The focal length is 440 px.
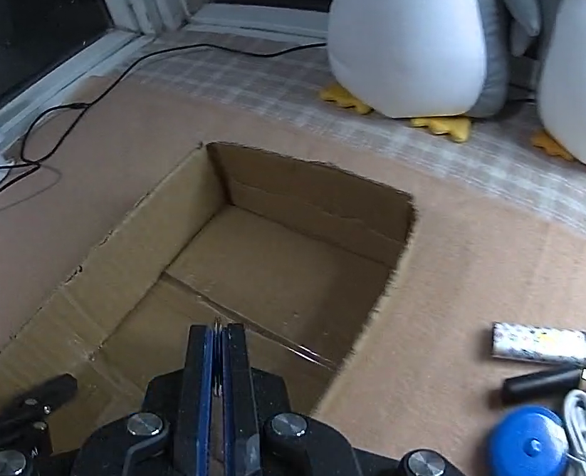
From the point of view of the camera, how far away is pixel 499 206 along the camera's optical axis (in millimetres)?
319

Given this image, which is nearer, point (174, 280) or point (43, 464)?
point (43, 464)

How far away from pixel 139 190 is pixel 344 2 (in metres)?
0.255

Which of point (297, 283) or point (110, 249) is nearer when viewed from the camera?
point (110, 249)

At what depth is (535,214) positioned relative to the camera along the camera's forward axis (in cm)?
30.9

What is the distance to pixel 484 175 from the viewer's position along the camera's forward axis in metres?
0.344

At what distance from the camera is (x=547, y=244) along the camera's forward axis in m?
0.291

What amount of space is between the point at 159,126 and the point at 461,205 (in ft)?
1.032

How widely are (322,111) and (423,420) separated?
11.94 inches

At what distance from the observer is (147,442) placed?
0.073 meters

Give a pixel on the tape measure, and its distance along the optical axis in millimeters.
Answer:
[528, 449], 196 millimeters

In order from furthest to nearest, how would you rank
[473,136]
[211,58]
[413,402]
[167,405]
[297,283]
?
[211,58]
[473,136]
[297,283]
[413,402]
[167,405]

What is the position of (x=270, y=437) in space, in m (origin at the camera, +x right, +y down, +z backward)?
(-0.003, 0.038, -0.078)

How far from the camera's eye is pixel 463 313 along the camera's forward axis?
0.886 ft

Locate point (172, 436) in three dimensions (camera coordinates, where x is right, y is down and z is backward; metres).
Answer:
(-0.022, 0.039, -0.078)

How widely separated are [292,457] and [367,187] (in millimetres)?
206

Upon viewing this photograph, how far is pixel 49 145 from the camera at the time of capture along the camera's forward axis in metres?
0.464

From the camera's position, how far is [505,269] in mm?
285
